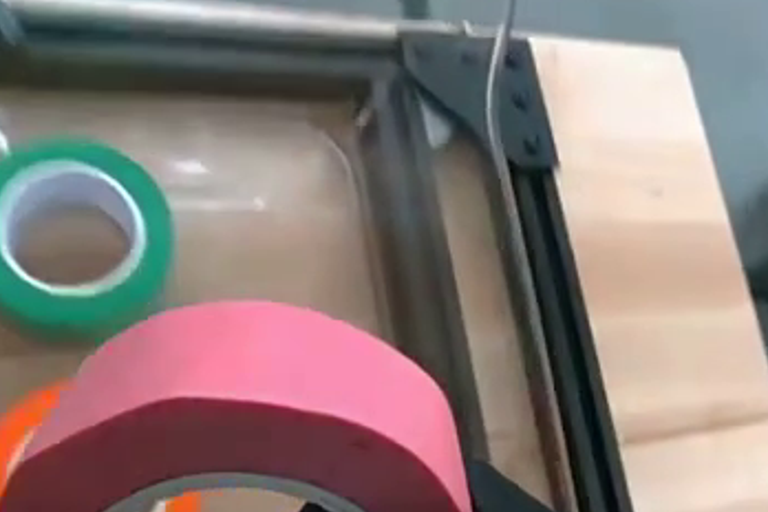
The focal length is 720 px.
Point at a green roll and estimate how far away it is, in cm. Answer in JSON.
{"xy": [56, 175], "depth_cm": 22.0}
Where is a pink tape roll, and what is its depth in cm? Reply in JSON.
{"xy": [246, 387], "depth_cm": 7.7}
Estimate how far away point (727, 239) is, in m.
0.338
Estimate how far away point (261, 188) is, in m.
0.270
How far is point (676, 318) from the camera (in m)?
0.315
